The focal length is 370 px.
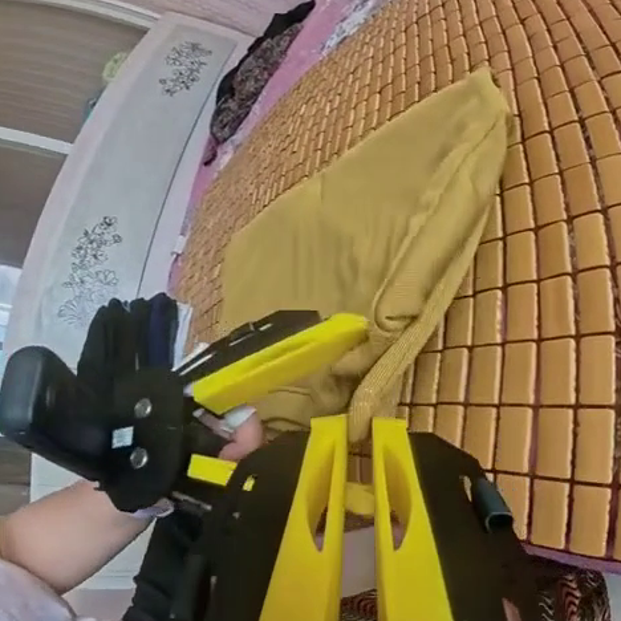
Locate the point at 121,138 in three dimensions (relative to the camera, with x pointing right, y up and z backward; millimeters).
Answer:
(-676, 650, -1234)

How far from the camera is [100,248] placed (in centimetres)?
112.8

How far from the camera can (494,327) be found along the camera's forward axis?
0.665ft

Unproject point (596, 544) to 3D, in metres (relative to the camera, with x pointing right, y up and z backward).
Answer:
(0.129, -0.097, -0.110)

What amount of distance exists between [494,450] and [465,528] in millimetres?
132

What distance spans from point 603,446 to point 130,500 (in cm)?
23.8

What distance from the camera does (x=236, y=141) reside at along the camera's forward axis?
1045 mm

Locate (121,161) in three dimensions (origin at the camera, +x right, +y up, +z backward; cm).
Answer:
(-65.8, 55.2, -121.7)

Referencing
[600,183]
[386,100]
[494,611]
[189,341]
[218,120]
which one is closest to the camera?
[494,611]

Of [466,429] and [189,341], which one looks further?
[189,341]

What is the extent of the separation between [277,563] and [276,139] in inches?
29.16

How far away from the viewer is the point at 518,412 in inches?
6.73

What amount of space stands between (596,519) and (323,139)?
21.03 inches

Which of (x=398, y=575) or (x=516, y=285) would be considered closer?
(x=398, y=575)

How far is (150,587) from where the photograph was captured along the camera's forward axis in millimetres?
323

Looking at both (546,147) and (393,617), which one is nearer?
(393,617)

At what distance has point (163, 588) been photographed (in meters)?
0.32

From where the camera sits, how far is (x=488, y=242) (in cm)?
22.7

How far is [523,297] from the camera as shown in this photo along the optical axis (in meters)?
0.19

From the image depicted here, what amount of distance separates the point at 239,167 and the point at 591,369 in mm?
885

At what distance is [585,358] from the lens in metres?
0.15

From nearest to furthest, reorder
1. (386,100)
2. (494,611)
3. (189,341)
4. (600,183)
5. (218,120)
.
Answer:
(494,611), (600,183), (386,100), (189,341), (218,120)

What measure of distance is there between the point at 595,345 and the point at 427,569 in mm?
152
